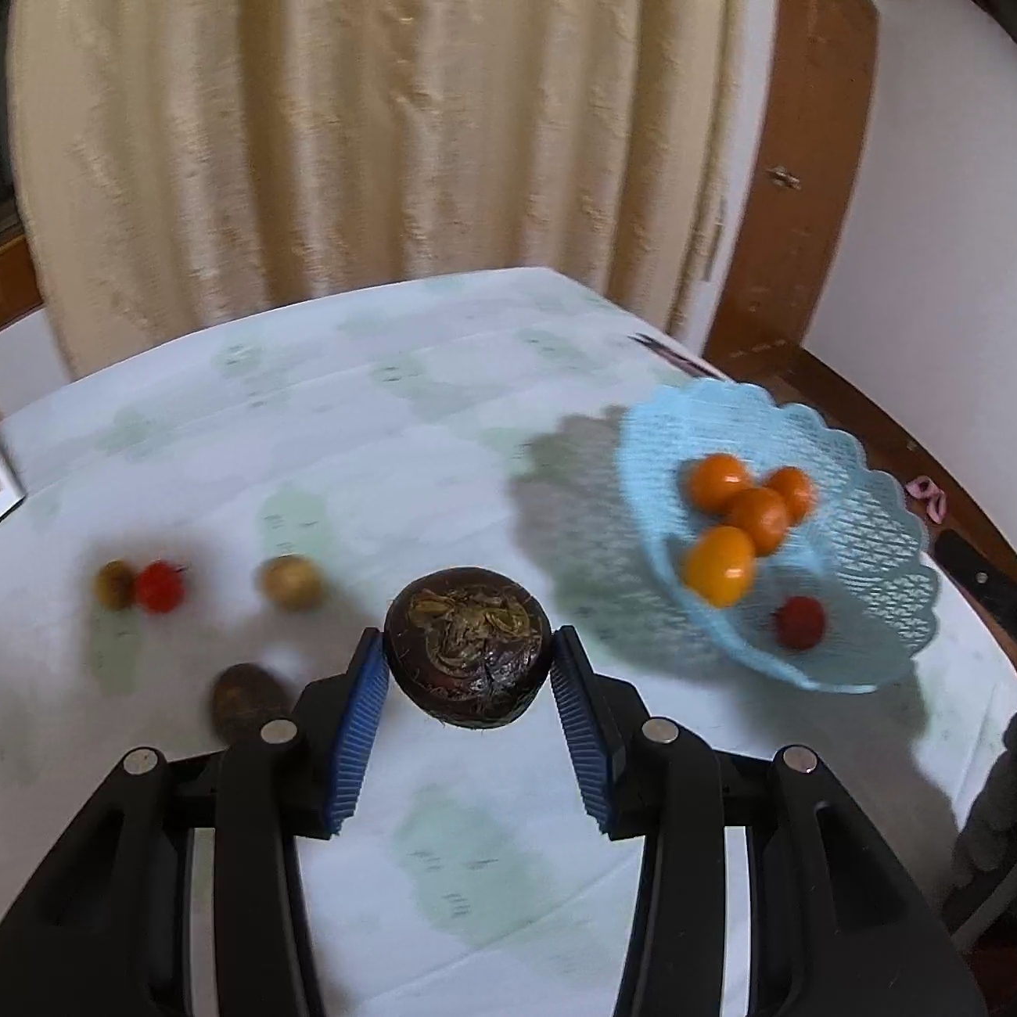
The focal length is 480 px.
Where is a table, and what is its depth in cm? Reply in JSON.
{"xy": [332, 407], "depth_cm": 32.6}
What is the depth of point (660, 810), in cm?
6.0
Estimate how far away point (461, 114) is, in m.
0.545
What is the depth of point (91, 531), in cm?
24.2
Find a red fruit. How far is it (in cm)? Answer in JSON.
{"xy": [800, 623], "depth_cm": 20.5}
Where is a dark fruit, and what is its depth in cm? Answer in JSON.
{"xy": [465, 646], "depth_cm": 10.5}
